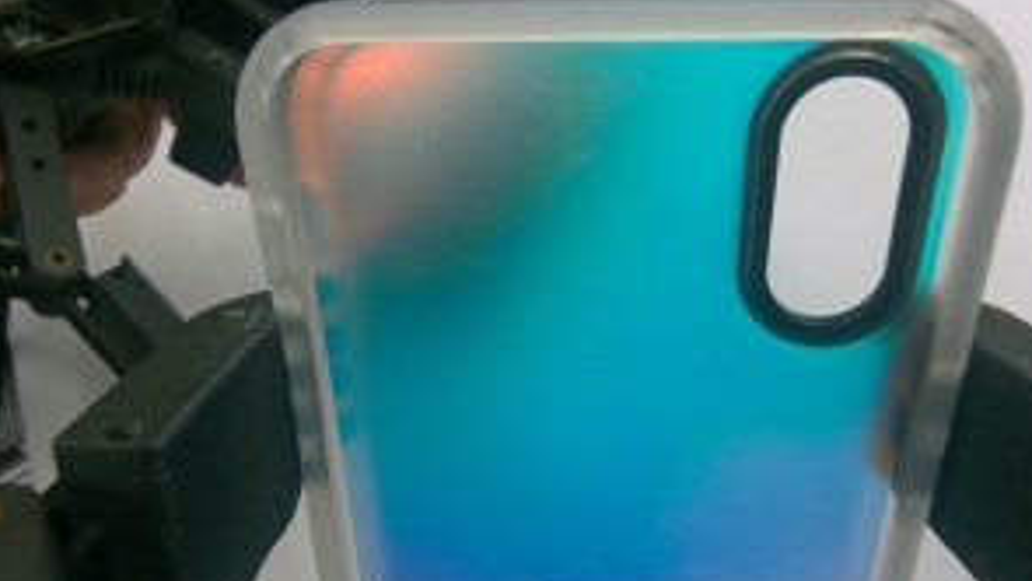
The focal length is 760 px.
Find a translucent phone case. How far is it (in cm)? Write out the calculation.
Location: (620, 365)
Opposite edges: (292, 379), (960, 379)
Size in the image = 960 - 292 = 668 px
Physical size ≈ 7.1 cm
Depth = focal length * physical size / size in the image = 760 * 7.1 / 668 = 8.1 cm
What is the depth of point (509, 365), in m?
0.081
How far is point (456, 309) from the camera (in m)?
0.079
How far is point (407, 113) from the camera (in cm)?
7.3
